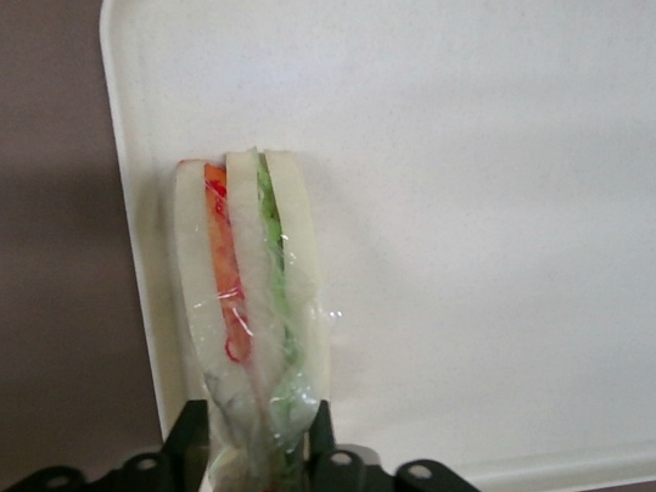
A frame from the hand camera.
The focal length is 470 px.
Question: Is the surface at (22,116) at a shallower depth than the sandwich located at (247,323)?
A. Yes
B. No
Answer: B.

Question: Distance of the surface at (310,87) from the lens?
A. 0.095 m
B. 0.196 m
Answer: B.

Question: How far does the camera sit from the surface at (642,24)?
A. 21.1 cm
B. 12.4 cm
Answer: A.

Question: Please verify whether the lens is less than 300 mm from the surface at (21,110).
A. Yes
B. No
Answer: A.

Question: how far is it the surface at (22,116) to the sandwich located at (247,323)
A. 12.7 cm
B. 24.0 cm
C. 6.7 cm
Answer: A.

